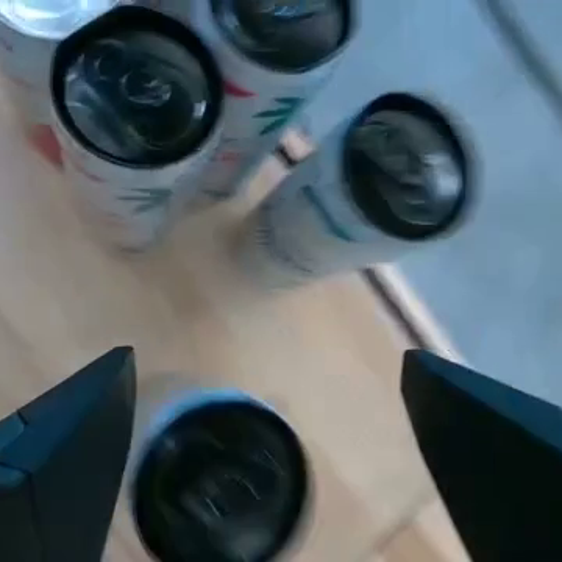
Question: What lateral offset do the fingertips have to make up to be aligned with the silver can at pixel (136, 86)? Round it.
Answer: 4 centimeters to the left

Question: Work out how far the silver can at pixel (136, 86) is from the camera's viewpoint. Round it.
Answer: about 16 centimeters

